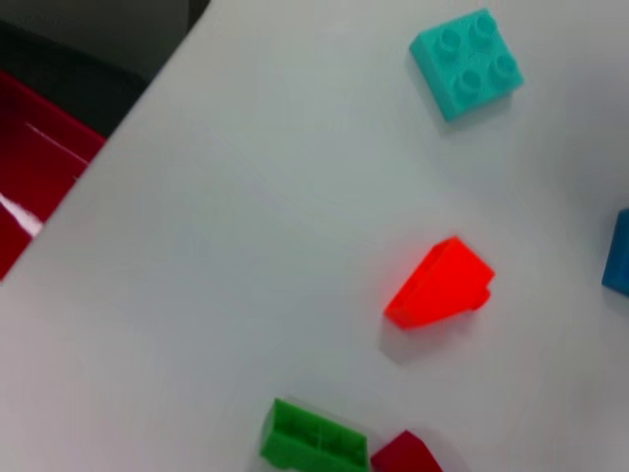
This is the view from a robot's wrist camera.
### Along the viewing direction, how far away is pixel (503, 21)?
23.5 centimetres

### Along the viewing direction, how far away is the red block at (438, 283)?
19.2 centimetres

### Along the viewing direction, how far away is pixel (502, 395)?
20.4 centimetres

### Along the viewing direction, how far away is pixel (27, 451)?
16.5 centimetres

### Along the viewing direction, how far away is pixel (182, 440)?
17.6 centimetres

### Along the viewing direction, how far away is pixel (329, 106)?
21.0 centimetres

